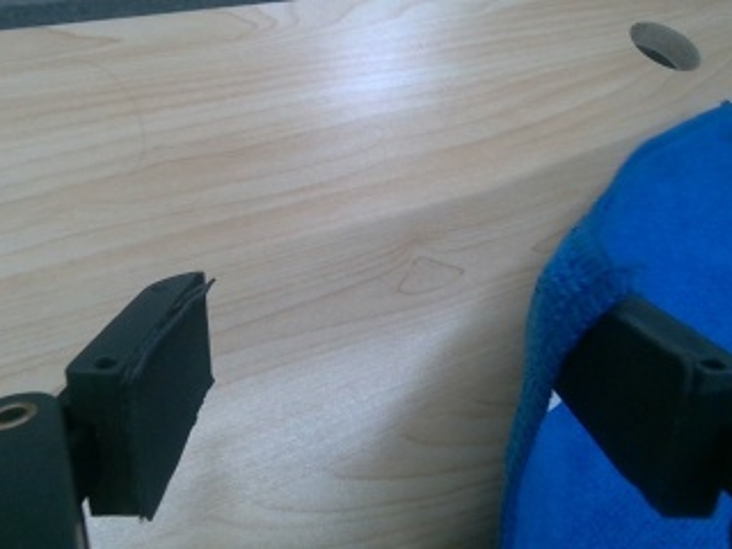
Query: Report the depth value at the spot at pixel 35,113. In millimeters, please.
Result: 201 mm
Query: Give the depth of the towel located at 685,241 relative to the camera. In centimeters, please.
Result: 24.8 cm
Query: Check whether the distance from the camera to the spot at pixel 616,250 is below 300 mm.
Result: yes
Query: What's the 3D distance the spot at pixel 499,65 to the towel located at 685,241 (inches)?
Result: 5.4 in
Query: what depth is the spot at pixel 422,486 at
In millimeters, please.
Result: 165 mm
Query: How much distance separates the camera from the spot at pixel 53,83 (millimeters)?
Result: 211 mm
